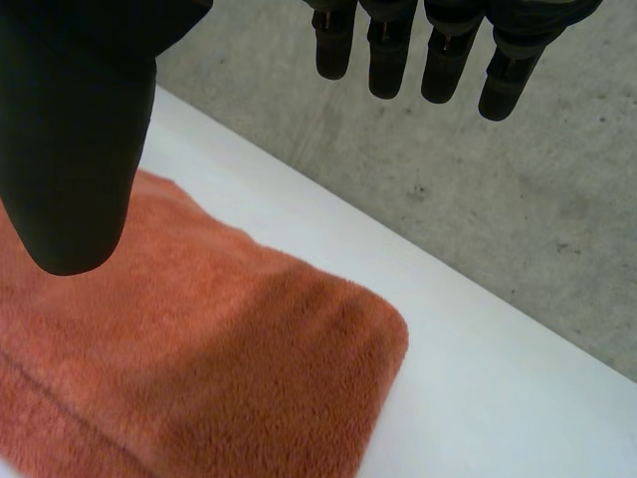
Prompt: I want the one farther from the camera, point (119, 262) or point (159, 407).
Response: Point (119, 262)

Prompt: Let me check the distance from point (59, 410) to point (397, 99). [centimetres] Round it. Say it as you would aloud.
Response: Fifty-two centimetres

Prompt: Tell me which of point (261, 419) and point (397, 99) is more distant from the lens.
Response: Point (397, 99)

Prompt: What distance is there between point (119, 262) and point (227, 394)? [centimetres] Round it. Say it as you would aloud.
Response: Ten centimetres

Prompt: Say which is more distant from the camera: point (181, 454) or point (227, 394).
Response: Point (227, 394)

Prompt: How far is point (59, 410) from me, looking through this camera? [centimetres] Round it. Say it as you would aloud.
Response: Fifteen centimetres

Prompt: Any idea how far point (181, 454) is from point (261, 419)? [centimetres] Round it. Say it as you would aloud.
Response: Three centimetres

